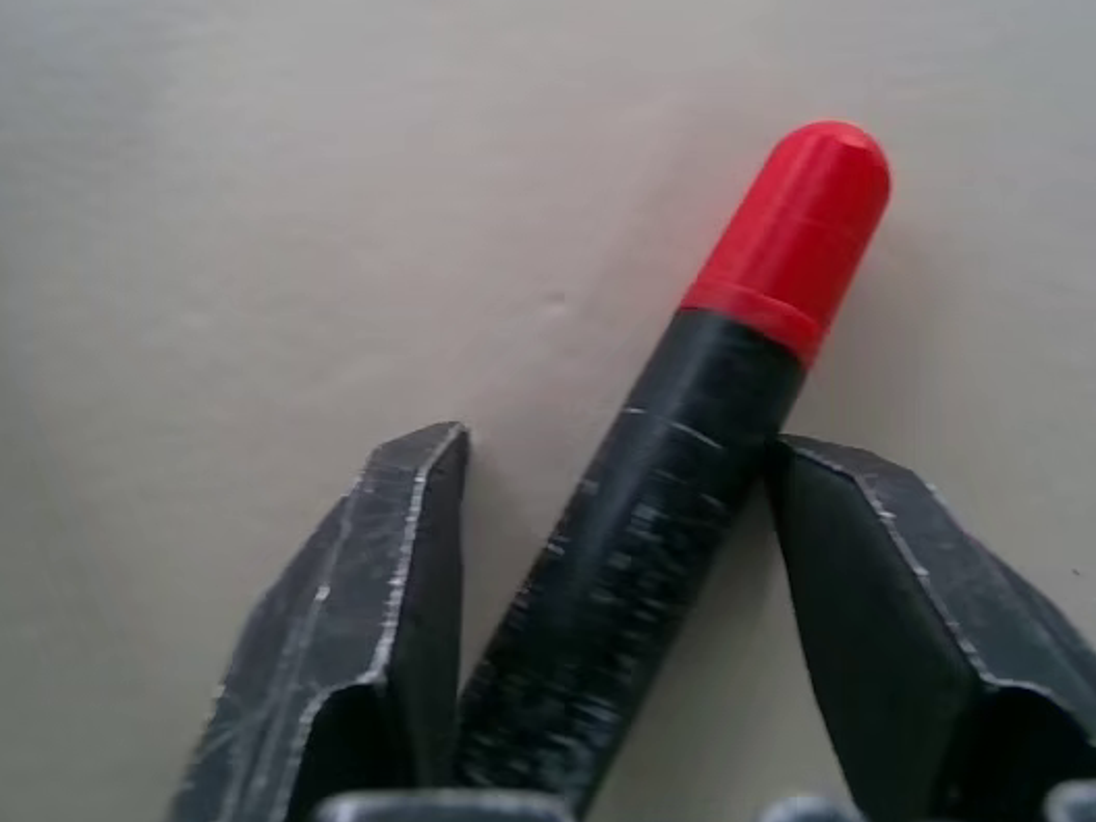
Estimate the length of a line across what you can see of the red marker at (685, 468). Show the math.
Physical size ≈ 1.7 cm
Endpoints: (612, 431), (745, 499)
Size in pixels = √((745 - 612)² + (499 - 431)²) = 149 px
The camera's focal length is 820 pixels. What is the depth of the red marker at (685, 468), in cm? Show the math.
Distance = focal length × physical size / size in pixels = 820 × 1.7 / 149 = 9.4 cm
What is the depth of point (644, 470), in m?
0.090
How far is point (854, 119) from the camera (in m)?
0.122
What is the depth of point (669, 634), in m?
0.088
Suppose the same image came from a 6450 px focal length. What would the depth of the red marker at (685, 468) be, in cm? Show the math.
Distance = focal length × physical size / size in pixels = 6450 × 1.7 / 149 = 73.6 cm
